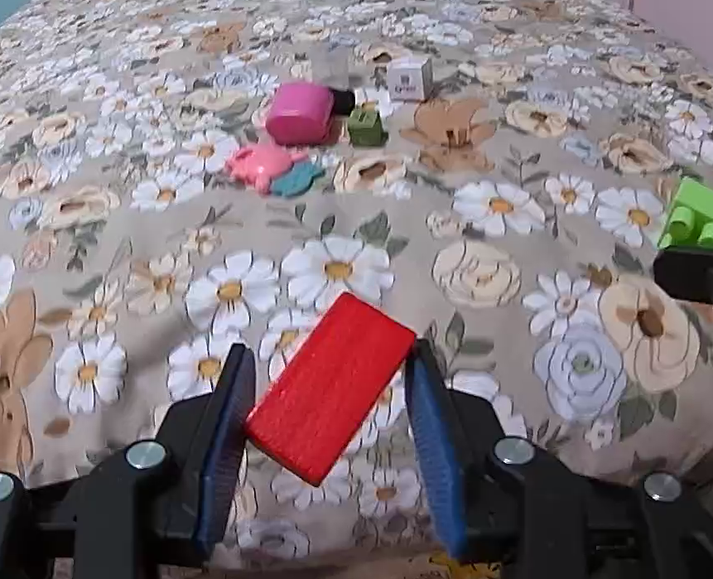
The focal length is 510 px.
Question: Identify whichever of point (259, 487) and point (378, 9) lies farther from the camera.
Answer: My answer is point (378, 9).

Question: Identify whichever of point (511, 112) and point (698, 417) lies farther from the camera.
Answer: My answer is point (511, 112).

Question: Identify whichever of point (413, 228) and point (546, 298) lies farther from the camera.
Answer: My answer is point (413, 228).

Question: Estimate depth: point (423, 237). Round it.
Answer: Around 39 centimetres.

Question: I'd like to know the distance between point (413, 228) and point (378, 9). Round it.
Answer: Straight line: 64 centimetres.

